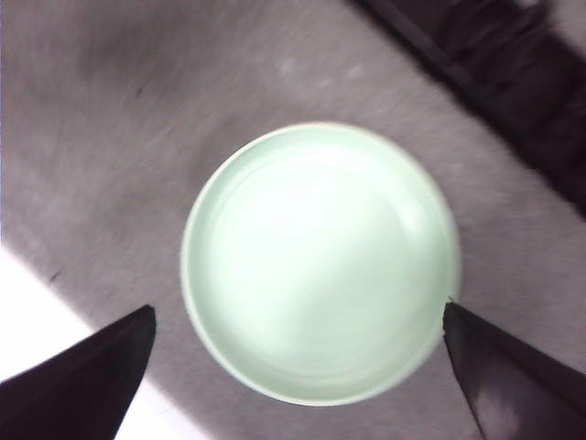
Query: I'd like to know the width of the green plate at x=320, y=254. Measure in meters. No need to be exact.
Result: Best guess: 0.20 meters.
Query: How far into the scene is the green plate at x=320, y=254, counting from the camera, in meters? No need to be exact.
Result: Roughly 0.33 meters from the viewpoint.
